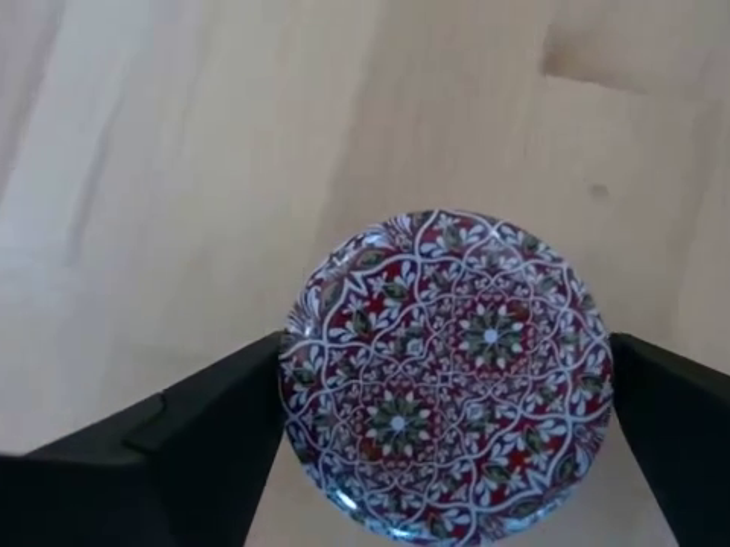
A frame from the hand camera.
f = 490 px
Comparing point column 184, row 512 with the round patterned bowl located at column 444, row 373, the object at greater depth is the round patterned bowl located at column 444, row 373.
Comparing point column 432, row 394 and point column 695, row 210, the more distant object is point column 695, row 210.
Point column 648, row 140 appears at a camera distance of 12.4 centimeters.
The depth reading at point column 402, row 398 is 9.0 centimeters.
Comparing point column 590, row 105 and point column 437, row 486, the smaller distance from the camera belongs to point column 437, row 486.
